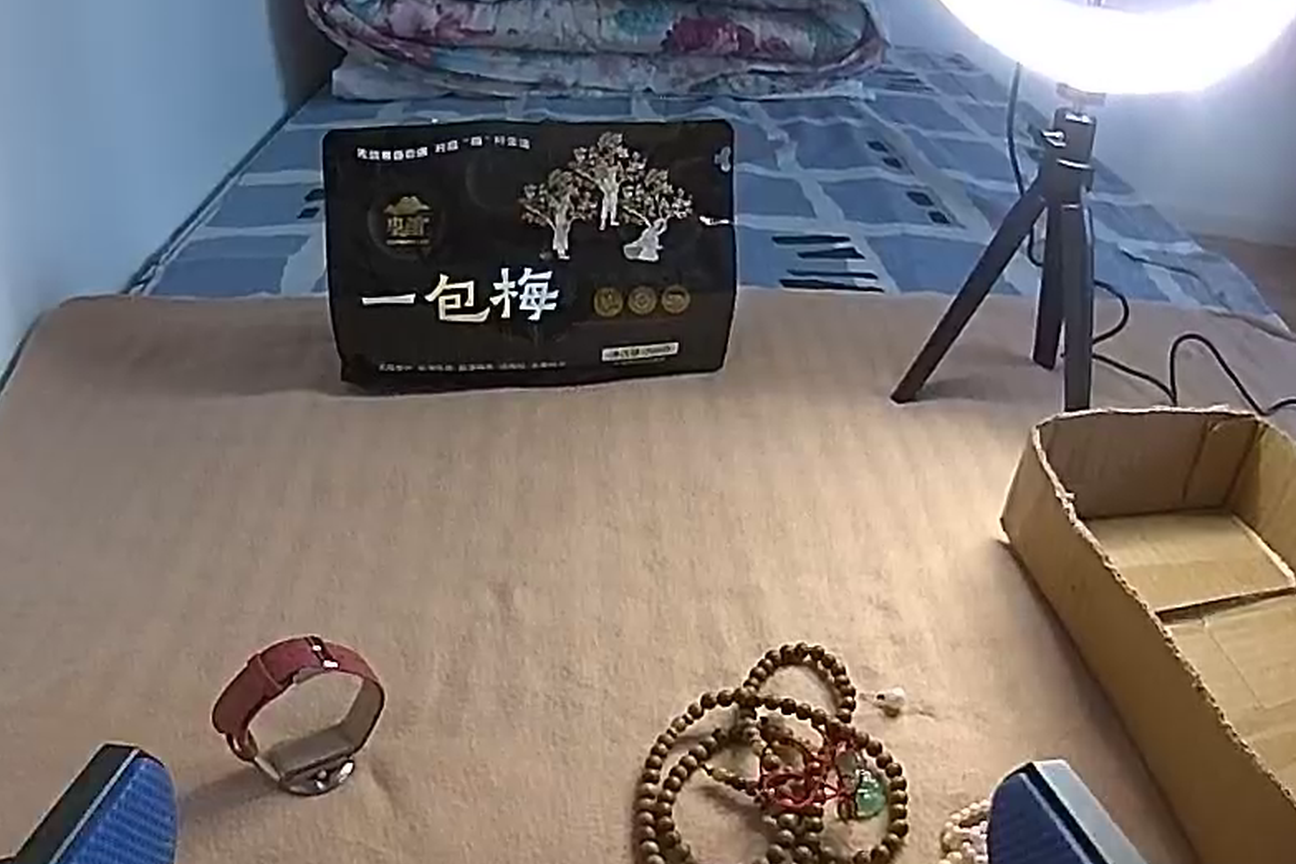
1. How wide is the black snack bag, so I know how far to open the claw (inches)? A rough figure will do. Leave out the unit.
6
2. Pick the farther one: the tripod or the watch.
tripod
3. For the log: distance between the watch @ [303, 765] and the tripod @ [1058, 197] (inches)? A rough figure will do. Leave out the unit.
19
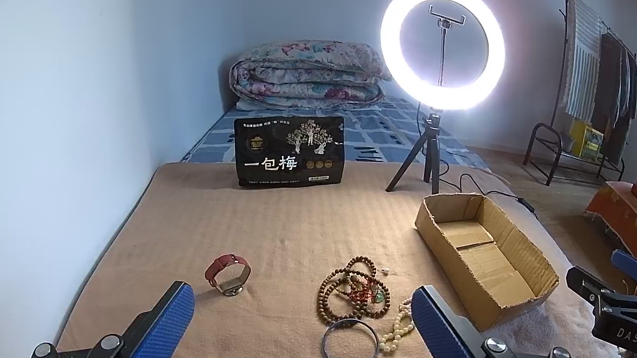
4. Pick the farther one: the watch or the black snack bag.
black snack bag
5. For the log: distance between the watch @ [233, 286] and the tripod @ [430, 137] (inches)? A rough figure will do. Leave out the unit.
19
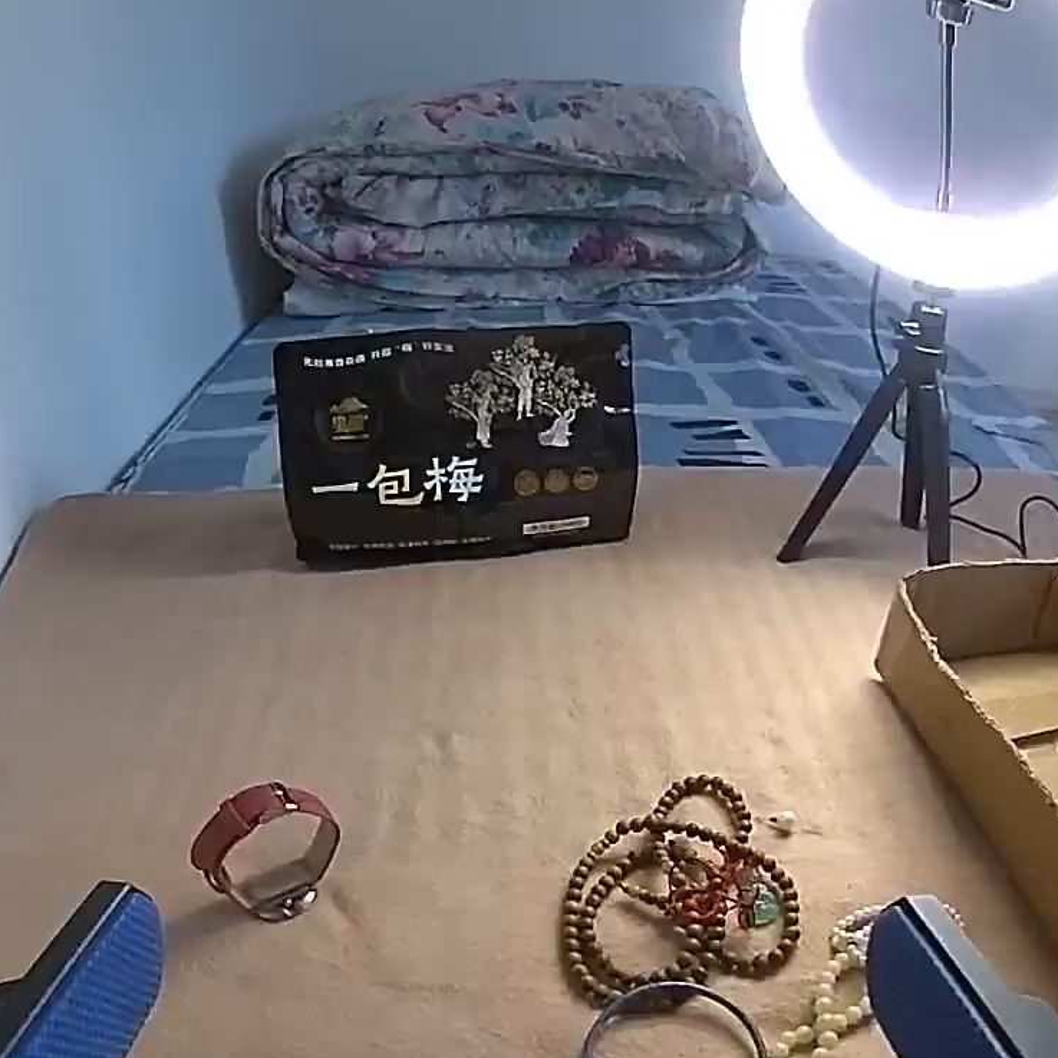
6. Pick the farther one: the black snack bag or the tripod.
black snack bag
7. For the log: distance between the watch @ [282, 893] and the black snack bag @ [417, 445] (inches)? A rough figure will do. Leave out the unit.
12
